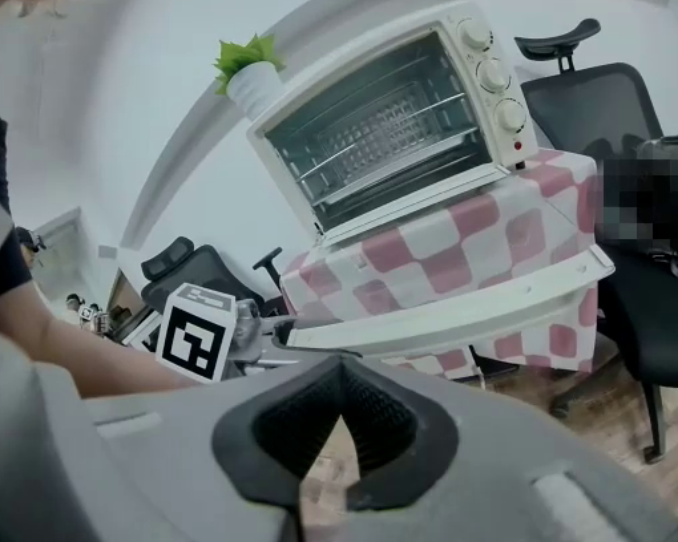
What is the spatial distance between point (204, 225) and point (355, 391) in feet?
4.88

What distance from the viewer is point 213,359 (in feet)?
0.47

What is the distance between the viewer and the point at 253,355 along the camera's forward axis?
0.17m

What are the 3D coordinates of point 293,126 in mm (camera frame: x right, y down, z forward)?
(-84, -261, 311)

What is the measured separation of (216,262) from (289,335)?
1193 millimetres

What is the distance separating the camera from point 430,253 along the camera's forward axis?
0.947 ft

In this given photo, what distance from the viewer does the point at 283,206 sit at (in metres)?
0.98

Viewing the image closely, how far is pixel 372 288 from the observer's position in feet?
1.16

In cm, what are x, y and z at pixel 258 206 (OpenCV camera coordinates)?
(-43.7, -34.8, 101.7)

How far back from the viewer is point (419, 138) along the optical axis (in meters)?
0.42

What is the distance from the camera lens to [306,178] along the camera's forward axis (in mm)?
369

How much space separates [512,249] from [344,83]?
36.2cm

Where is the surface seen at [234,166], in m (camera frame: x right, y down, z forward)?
(-0.559, -0.553, 0.927)

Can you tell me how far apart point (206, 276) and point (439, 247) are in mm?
1287

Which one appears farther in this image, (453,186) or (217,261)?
(217,261)

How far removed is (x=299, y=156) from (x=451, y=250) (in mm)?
336

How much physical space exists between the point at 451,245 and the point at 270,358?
276 millimetres

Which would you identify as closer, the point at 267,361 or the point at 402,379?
the point at 402,379

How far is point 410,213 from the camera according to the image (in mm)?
288

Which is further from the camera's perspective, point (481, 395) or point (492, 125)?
point (492, 125)

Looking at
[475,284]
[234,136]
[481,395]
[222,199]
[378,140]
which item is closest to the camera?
[481,395]

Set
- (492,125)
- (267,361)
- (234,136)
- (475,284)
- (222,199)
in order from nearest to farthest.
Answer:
(267,361)
(492,125)
(475,284)
(234,136)
(222,199)

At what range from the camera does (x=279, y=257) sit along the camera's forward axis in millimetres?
1159
